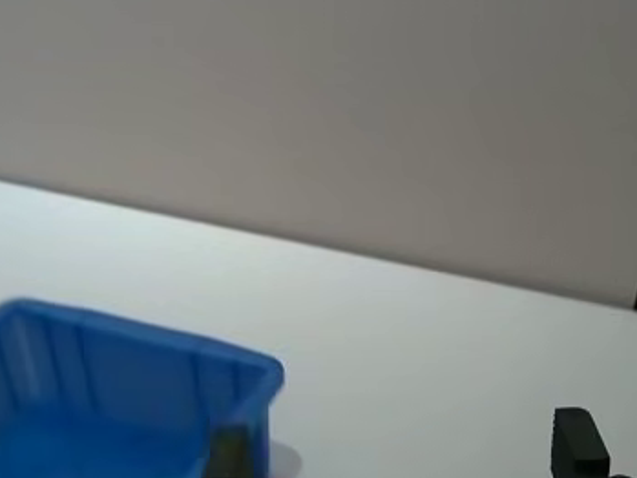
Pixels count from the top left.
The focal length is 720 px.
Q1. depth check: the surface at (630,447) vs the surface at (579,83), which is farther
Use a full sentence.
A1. Of the surface at (630,447) and the surface at (579,83), the one sitting further away is the surface at (579,83).

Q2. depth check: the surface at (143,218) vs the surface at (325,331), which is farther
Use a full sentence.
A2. Of the surface at (143,218) and the surface at (325,331), the one sitting further away is the surface at (143,218).

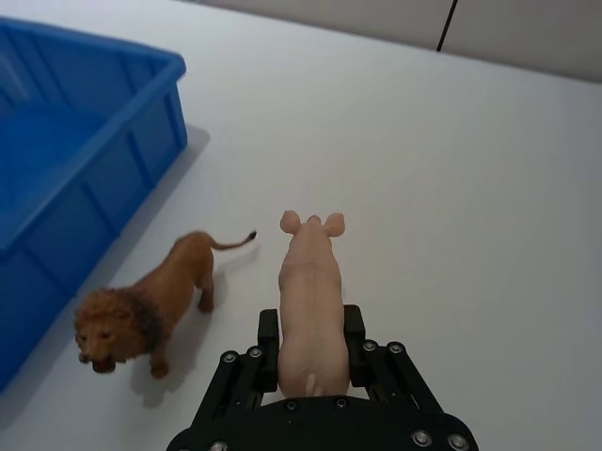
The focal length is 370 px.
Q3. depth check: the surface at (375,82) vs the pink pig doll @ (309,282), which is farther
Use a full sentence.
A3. Of the surface at (375,82) and the pink pig doll @ (309,282), the one sitting further away is the surface at (375,82).

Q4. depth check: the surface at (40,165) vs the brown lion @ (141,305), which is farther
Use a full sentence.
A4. Of the surface at (40,165) and the brown lion @ (141,305), the one sitting further away is the surface at (40,165).

